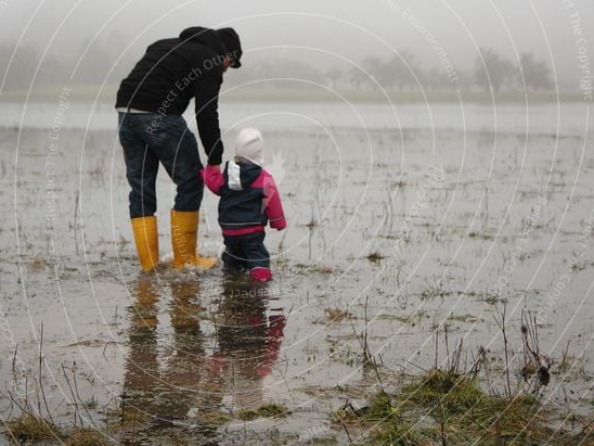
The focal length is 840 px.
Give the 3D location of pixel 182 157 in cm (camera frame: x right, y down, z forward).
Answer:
(-125, -71, 915)

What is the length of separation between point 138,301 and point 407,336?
2.67 meters

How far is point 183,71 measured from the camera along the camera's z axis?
900 cm

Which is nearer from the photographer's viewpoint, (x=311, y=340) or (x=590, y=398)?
(x=590, y=398)

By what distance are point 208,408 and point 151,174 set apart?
14.9 ft

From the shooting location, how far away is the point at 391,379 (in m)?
5.91

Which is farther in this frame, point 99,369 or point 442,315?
point 442,315

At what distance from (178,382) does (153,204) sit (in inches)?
152

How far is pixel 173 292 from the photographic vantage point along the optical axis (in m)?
8.36

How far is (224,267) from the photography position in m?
9.37

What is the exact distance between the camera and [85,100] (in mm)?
44081

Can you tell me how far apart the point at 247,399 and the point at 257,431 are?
0.54 metres

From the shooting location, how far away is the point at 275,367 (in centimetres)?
621

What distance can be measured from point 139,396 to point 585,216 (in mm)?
8948

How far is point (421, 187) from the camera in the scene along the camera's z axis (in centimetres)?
1569

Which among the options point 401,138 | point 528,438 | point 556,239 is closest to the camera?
point 528,438

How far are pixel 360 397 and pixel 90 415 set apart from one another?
1.73 metres

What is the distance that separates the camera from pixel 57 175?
16.5 meters

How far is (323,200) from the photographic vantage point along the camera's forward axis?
14.2 m

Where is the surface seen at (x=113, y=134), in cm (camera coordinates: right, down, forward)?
(-602, -291, 2743)

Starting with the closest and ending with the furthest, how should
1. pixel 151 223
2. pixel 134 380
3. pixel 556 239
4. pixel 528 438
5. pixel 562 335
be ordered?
1. pixel 528 438
2. pixel 134 380
3. pixel 562 335
4. pixel 151 223
5. pixel 556 239

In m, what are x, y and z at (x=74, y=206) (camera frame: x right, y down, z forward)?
(-3.50, -0.26, 13.13)

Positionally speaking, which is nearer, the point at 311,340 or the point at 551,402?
the point at 551,402
